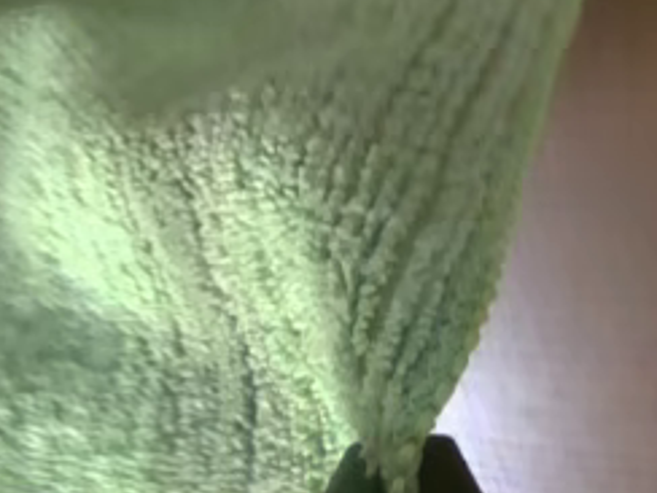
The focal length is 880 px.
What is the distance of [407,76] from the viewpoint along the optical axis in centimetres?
15.9

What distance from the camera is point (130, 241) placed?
0.185m

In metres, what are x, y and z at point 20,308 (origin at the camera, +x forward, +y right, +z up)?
(0.199, -0.068, -0.013)

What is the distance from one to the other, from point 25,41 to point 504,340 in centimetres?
13.3

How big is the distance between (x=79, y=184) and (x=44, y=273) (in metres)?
0.022

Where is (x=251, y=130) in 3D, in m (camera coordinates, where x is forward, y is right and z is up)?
(0.168, -0.014, 0.022)

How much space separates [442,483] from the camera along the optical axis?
0.084 metres

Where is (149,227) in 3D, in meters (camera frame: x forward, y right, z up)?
(0.182, -0.036, 0.004)

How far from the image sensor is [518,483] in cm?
23.2

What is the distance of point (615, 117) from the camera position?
19.1cm

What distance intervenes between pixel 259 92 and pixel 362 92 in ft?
0.070

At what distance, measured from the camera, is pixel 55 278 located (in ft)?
0.638

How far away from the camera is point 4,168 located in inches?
7.77

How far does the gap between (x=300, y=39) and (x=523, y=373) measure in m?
0.104

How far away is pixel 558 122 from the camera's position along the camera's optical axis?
0.195m

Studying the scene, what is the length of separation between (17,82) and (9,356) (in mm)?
61

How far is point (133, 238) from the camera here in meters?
0.185
